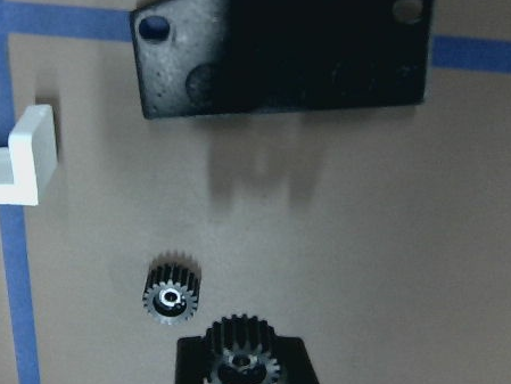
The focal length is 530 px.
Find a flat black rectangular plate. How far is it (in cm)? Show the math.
Location: (281, 47)
Opposite edges: (133, 50), (430, 35)
Size in the image = √((430 - 133)² + (50 - 35)²) = 297 px
True size ≈ 8.7 cm
Distance from the camera = focal length · true size / size in the image = 530 · 8.7 / 297 = 15.5 cm
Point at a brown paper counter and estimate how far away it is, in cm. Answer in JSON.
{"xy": [422, 247], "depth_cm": 19.6}
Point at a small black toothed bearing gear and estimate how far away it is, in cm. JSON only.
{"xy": [240, 366], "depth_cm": 15.1}
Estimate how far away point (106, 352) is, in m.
0.23
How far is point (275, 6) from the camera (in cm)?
15.1
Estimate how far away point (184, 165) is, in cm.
18.6
